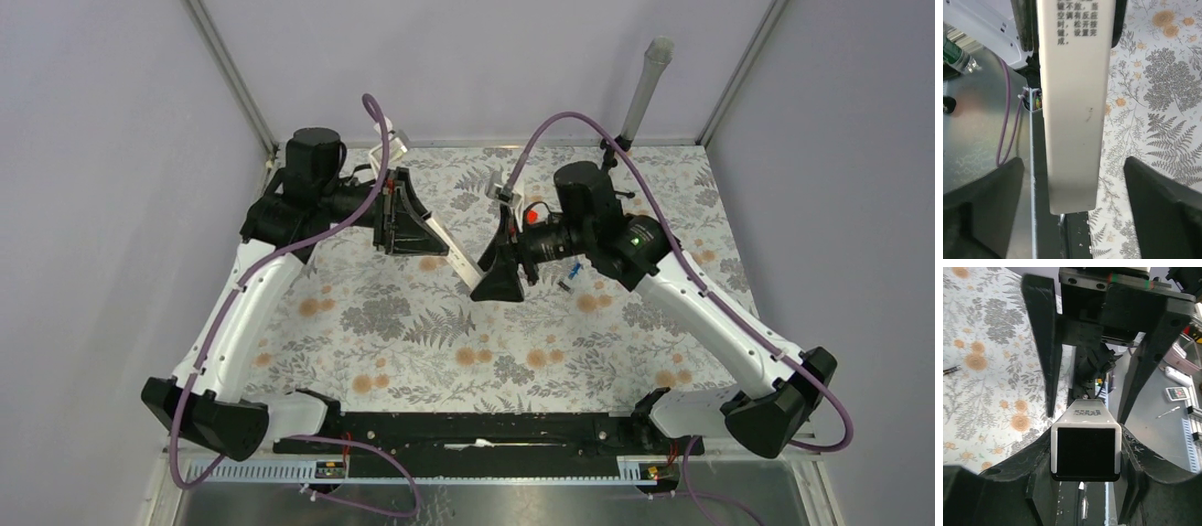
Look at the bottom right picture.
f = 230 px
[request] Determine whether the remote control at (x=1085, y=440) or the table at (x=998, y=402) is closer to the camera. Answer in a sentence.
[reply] The remote control is closest.
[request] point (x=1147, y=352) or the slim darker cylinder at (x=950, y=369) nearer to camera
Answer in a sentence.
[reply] Point (x=1147, y=352) is nearer the lens.
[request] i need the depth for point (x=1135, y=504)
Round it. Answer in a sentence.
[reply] I'd say 7 cm.
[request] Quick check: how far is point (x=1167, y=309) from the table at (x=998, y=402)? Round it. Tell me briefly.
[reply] Estimated: 45 cm.
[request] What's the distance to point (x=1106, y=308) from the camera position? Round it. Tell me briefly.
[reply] About 17 cm from the camera.
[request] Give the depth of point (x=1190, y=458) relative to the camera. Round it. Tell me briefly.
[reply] Roughly 75 cm from the viewpoint.
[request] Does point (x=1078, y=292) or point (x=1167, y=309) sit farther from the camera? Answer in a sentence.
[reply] That would be point (x=1078, y=292).
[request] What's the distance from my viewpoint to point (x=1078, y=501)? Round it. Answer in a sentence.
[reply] The camera is 51 cm from point (x=1078, y=501).
